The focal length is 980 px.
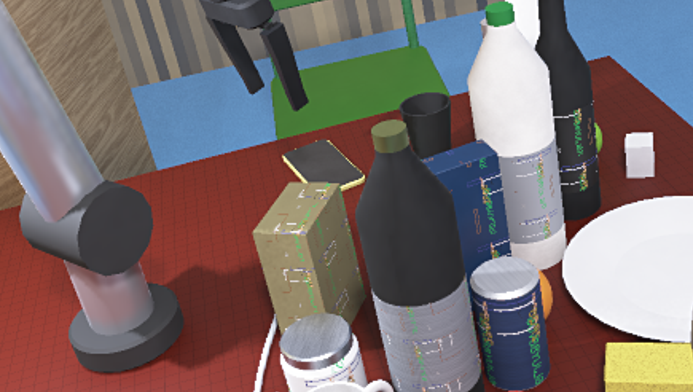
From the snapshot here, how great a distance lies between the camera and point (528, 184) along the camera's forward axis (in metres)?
1.07

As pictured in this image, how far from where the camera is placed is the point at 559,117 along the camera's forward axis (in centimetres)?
113.3

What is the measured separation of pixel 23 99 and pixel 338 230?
0.35m

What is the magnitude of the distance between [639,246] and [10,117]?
2.298 ft

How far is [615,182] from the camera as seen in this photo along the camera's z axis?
49.59 inches

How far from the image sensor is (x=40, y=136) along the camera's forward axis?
3.242ft

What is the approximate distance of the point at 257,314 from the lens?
1.17m

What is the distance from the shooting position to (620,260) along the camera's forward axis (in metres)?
1.11

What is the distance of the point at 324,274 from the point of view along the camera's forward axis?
104.4cm

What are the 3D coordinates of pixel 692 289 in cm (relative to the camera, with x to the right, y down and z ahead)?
(37.1, 10.0, 104.5)

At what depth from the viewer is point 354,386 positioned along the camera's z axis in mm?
903

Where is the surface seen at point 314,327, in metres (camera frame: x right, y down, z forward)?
(-0.031, 0.129, 0.969)

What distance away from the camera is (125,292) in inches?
43.71

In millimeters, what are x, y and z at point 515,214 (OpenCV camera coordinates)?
(190, 21, 1096)
